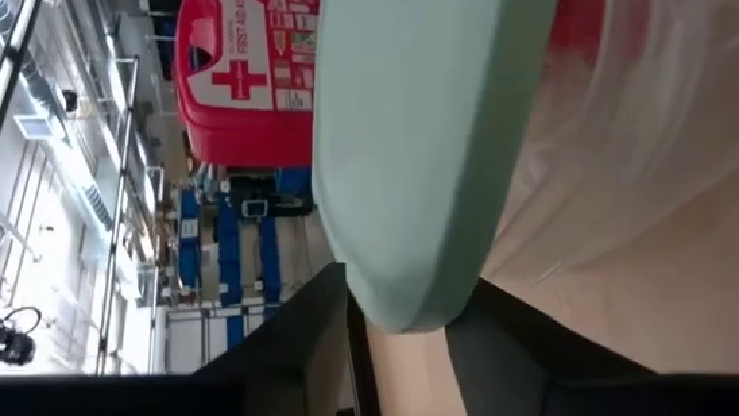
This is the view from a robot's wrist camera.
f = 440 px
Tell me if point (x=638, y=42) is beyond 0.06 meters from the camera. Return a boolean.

True

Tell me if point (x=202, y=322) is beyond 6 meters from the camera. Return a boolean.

False

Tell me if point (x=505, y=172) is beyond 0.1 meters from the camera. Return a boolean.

False

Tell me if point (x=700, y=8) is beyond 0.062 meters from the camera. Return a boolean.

True

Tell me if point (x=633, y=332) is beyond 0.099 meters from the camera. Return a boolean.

True

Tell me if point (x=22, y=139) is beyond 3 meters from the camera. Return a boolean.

True

